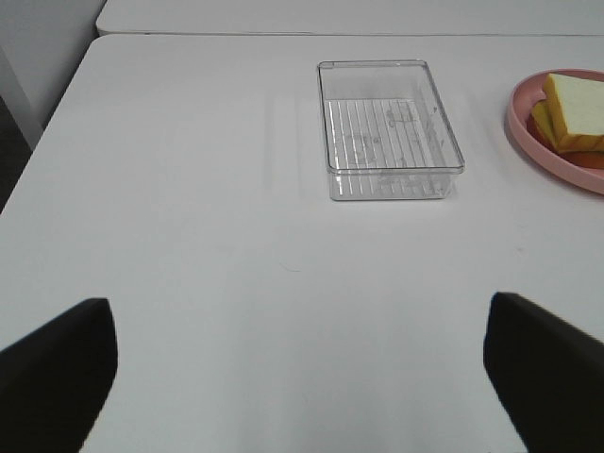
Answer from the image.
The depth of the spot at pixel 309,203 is 0.476 m.
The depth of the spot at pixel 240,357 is 0.366 m.
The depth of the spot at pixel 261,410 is 0.339 m.
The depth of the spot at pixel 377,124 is 0.562 m.
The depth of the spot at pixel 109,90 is 0.596 m.
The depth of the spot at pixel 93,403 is 0.109 m.
